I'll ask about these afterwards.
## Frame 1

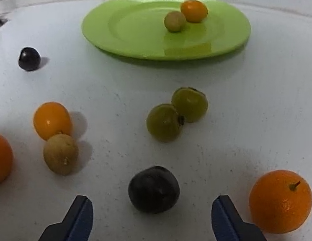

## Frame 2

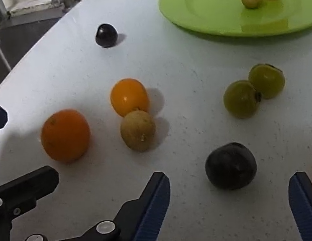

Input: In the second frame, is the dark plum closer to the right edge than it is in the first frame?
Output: yes
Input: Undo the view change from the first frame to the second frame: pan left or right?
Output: right
